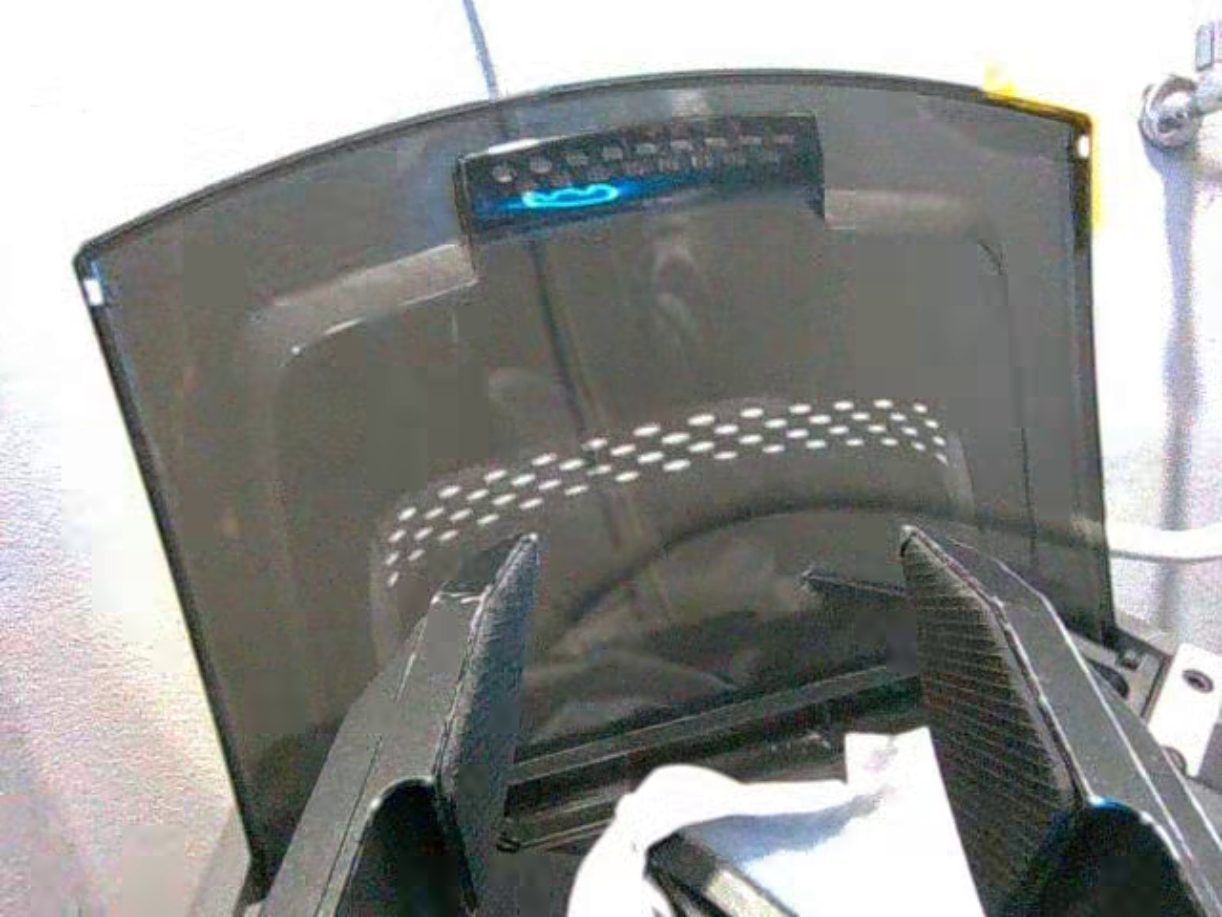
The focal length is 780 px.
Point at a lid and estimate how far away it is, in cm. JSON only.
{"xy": [707, 329], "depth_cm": 33.9}
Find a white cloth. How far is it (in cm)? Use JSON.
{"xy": [808, 854], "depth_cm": 31.0}
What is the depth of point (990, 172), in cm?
34.9
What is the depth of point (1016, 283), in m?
0.36
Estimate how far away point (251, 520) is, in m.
0.32
